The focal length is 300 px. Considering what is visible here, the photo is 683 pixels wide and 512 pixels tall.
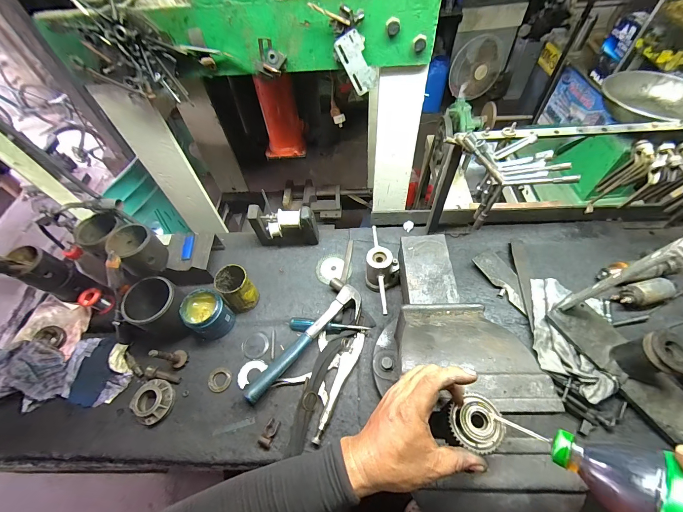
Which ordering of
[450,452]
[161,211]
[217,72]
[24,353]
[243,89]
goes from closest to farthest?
[450,452] < [217,72] < [24,353] < [243,89] < [161,211]

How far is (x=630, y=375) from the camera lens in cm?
60.0

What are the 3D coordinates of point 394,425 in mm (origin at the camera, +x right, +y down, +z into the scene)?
(56, 181, 315)

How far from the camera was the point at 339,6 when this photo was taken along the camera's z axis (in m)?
0.524

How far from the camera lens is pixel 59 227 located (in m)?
0.742

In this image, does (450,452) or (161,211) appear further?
(161,211)

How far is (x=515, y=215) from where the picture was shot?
0.850 meters

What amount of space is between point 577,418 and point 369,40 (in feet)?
2.766

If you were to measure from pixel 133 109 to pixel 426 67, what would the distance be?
27.63 inches

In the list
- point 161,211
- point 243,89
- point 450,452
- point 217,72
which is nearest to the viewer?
point 450,452

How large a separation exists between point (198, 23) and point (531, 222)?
0.933 m

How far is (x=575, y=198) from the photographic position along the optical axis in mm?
951

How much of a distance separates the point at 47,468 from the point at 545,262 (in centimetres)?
125.5

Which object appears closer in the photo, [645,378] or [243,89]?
[645,378]

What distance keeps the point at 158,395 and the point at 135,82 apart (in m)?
0.665

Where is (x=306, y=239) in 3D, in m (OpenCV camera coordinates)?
(-0.100, -0.046, 0.853)

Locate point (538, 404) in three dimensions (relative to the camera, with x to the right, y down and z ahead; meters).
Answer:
(0.245, 0.185, 0.370)

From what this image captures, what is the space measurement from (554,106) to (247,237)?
1590mm

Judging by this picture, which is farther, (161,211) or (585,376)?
(161,211)

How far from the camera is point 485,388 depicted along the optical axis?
1.271ft

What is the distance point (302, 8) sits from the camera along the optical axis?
1.758ft

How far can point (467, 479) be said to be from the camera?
1.103 feet

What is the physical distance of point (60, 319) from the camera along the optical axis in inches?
31.06
